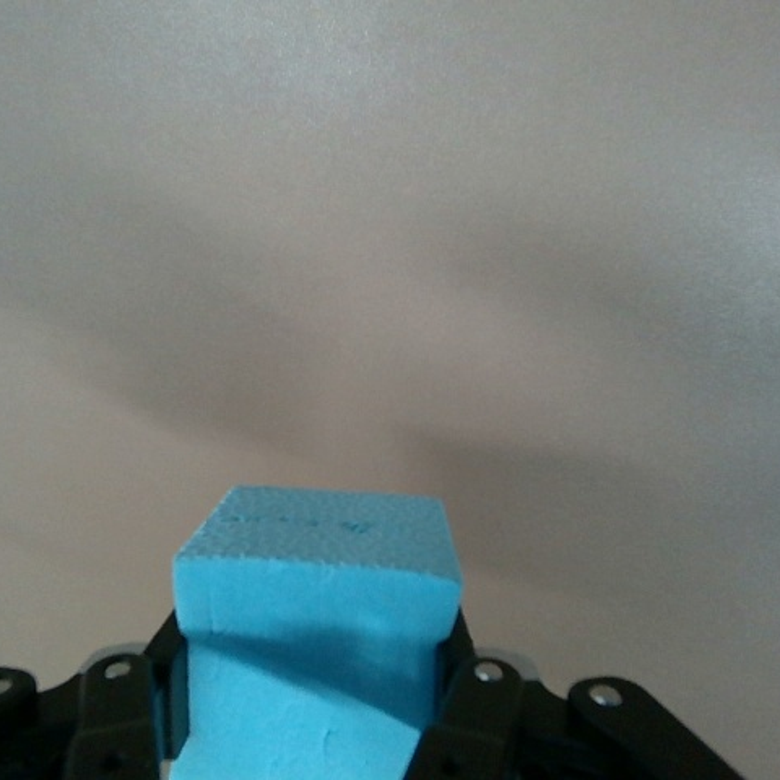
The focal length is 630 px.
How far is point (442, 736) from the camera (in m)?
0.090
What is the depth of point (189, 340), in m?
0.287
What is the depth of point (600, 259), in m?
0.246
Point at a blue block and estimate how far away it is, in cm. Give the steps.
Location: (317, 597)
Edge pixels: (183, 633), (445, 635)
Apparent span = √((445 − 183)² + (635 − 633)²) = 262 px
True span ≈ 5.2 cm
Depth = focal length × true span ÷ apparent span = 630 × 5.2 ÷ 262 = 12.5 cm
